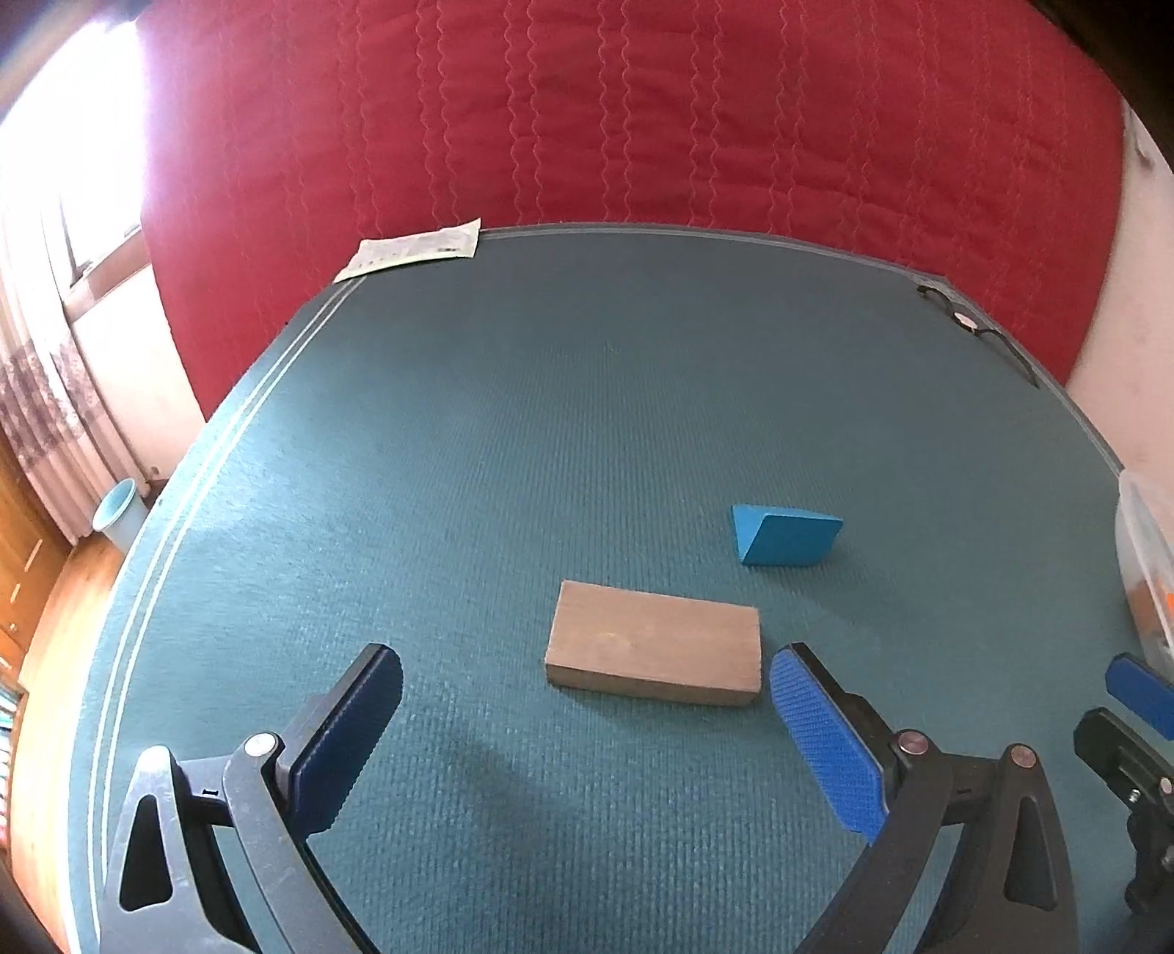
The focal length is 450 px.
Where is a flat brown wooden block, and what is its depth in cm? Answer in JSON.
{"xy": [654, 654], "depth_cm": 11.4}
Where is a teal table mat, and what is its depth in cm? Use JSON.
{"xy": [514, 441], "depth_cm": 18.8}
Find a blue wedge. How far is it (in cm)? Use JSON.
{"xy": [786, 536], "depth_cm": 13.5}
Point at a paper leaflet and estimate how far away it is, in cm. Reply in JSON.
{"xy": [412, 250], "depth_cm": 36.5}
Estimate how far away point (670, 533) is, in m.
0.157
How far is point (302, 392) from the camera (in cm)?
22.2
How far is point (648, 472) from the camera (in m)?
0.176
